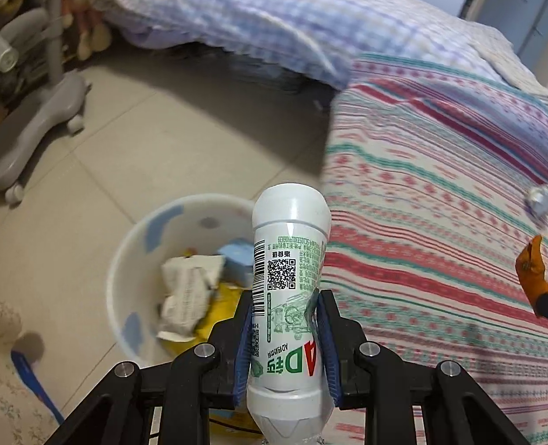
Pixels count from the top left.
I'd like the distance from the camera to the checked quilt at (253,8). 49 cm
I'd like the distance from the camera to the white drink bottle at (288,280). 10 cm
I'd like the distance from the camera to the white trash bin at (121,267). 22 cm
